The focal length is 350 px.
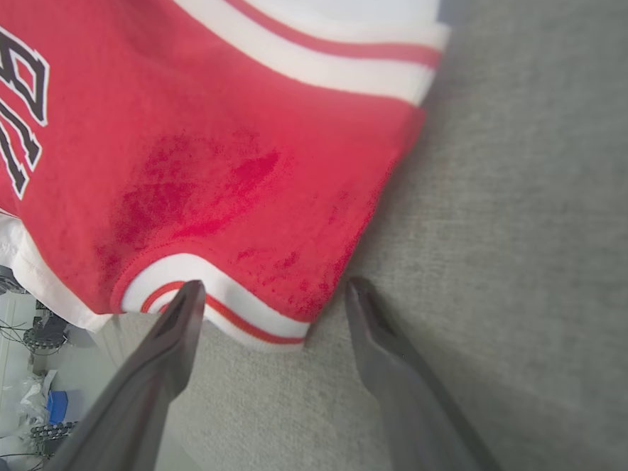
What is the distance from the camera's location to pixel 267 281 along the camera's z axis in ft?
0.349

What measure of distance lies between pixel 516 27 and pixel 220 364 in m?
0.142

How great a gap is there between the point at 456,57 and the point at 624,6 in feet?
0.098

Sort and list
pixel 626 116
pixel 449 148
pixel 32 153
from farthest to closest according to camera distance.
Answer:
pixel 32 153, pixel 449 148, pixel 626 116

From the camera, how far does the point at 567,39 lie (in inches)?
2.77

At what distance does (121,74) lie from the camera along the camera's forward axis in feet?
0.339

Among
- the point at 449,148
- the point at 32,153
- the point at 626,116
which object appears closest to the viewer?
the point at 626,116

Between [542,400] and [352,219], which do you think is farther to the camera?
[352,219]

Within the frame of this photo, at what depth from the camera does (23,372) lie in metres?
1.248

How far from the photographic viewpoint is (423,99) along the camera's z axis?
0.089 meters

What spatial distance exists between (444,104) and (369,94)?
0.059ft

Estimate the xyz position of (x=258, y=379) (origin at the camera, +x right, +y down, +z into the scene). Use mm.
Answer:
(-20, 52, 124)

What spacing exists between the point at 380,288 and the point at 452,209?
0.086ft

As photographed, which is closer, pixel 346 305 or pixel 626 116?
pixel 626 116

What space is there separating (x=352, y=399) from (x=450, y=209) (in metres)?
0.056

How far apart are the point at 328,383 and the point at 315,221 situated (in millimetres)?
47

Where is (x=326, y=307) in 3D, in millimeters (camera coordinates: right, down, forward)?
(3, 21, 106)

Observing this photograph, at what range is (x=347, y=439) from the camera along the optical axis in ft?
0.320

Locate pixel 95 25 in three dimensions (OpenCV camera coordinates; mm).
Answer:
(-69, -67, 102)

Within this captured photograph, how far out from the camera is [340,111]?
0.309 ft

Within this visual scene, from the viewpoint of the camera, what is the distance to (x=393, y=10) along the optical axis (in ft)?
0.289

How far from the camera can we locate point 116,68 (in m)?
0.103
